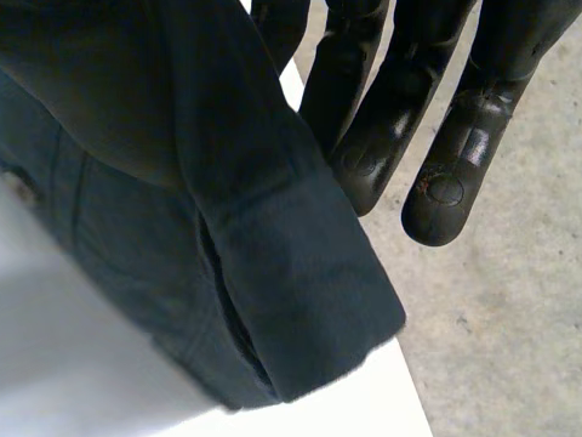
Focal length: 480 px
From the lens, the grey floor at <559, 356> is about 25.2 in away.
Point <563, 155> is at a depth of 24.6 in.
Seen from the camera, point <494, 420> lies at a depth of 27.1 in.
